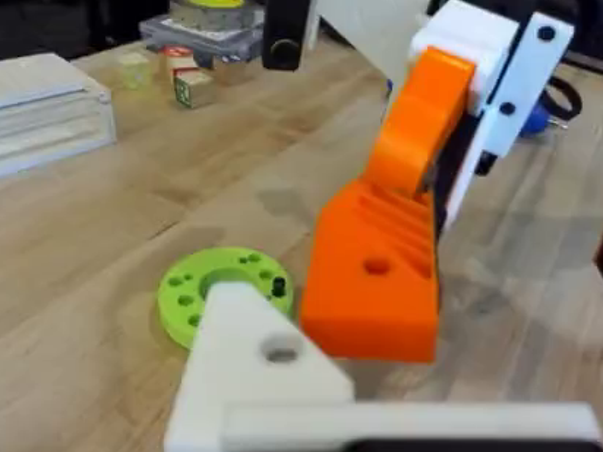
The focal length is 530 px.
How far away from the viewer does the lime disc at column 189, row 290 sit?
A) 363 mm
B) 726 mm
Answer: A)
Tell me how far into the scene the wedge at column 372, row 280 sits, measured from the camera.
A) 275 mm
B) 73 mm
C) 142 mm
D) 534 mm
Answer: C)
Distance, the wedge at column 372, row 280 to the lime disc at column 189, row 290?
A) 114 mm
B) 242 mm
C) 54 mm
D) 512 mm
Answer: B)
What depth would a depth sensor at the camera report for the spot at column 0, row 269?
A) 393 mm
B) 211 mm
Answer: A)
